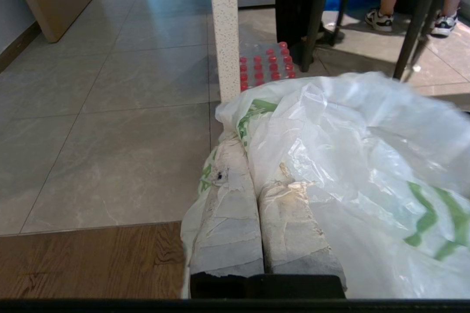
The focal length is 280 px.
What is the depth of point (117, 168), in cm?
104.6
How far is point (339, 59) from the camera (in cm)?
150.3
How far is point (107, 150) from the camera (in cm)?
111.4
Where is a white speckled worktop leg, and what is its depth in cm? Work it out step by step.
Position in the image: (229, 65)
Edge pixels: (216, 50), (238, 50)
Apparent size = 238 - 216 = 22 px
True size ≈ 3.9 cm
Depth = focal length * true size / apparent size = 280 * 3.9 / 22 = 49.6 cm
